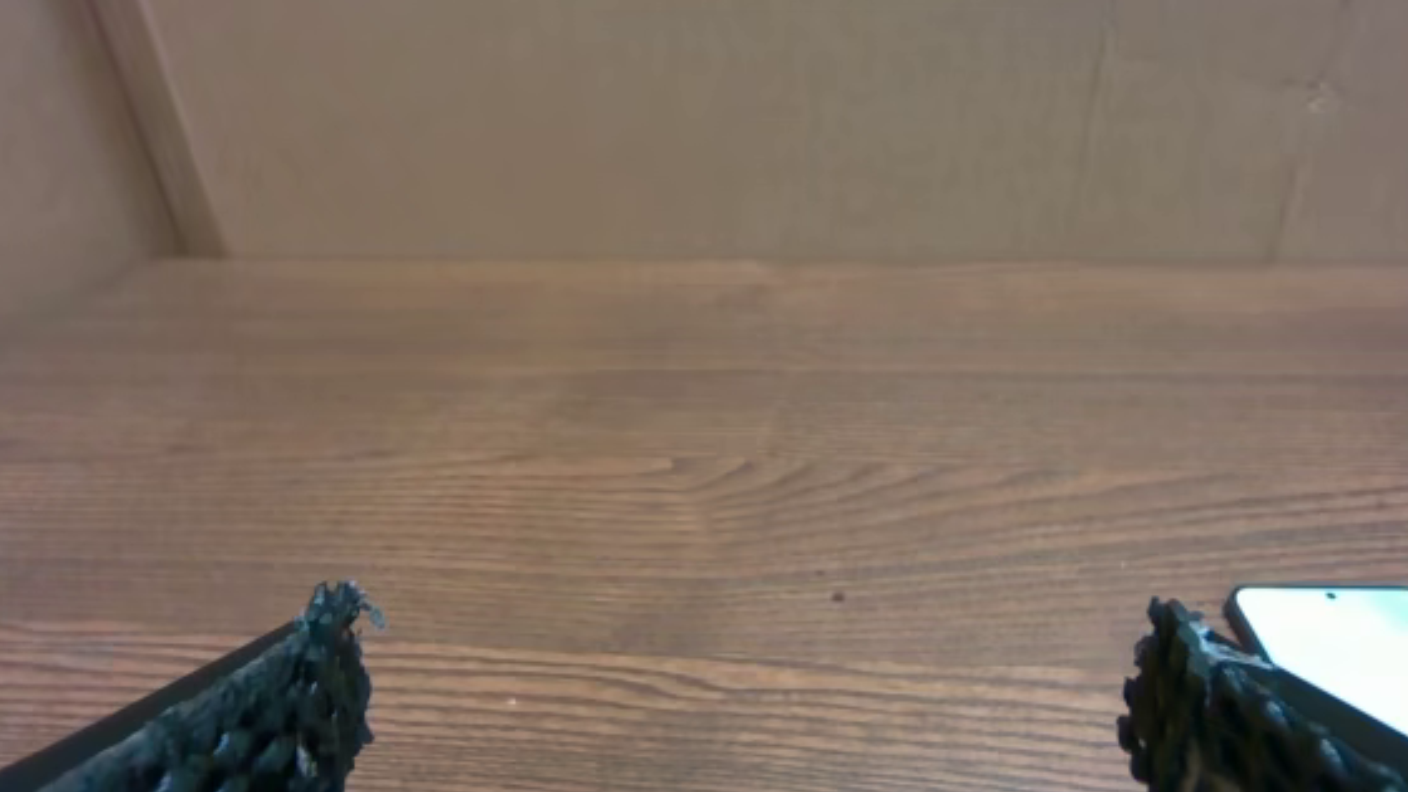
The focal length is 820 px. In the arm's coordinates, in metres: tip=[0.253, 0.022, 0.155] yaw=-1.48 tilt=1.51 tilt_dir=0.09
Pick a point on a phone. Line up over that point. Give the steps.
Phone: pixel (1374, 642)
Where the gripper would land: below the picture
Gap right in the picture ≈ 0.221 m
Gap up in the picture ≈ 0.138 m
Picture right, in the arm's axes = (cos(yaw), sin(yaw)) = (cos(-1.48), sin(-1.48)) = (0.091, -0.996)
Picture up, in the arm's axes = (-sin(yaw), cos(yaw)) = (0.996, 0.091)
Move = gap right · picture right + gap up · picture up = 0.221 · (0.091, -0.996) + 0.138 · (0.996, 0.091) = (0.158, -0.208) m
Target = tip + move = (0.253, 0.022) + (0.158, -0.208) = (0.411, -0.186) m
Length of the move = √(0.158² + (-0.208)²) = 0.261 m
Lined up to begin with (within 0.02 m)? 0.261 ≥ 0.02, so no
